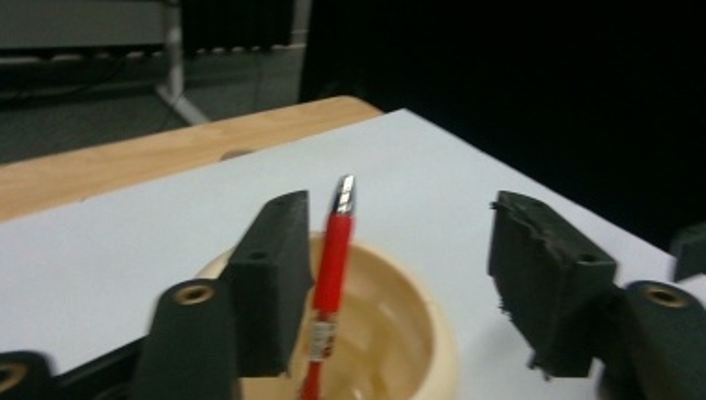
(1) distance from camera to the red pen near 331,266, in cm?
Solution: Its depth is about 15.8cm.
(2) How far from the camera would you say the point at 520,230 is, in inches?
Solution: Depth: 3.5in.
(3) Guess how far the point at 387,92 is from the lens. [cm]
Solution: Roughly 137.9cm.
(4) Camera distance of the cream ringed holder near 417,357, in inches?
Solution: About 6.4in.
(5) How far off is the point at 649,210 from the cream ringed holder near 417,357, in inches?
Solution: About 38.4in apart.
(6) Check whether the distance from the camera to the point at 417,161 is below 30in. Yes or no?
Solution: Yes.
